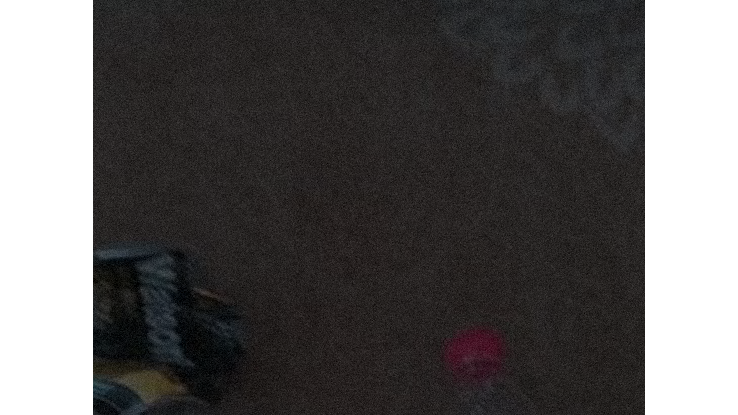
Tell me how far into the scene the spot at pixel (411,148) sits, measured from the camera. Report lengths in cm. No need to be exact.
56 cm
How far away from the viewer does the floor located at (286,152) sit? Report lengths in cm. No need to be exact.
53 cm
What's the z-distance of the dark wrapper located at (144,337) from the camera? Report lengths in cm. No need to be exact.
40 cm
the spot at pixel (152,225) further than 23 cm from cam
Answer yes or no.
yes
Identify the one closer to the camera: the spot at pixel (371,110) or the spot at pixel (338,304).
the spot at pixel (338,304)
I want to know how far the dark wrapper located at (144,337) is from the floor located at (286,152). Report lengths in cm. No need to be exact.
18 cm
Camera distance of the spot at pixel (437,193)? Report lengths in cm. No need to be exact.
54 cm
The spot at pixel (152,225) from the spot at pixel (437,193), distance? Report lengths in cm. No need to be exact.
19 cm
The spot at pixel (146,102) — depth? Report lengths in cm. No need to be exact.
54 cm
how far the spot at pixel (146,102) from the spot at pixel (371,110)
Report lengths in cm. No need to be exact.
16 cm
